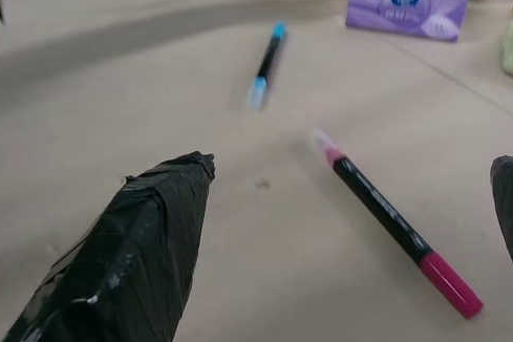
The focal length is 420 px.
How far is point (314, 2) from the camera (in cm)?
48.1
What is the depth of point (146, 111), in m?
0.296
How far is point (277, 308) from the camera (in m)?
0.185
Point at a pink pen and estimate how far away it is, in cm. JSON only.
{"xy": [392, 219], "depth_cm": 22.2}
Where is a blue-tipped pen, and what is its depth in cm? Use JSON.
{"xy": [266, 62], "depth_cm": 34.2}
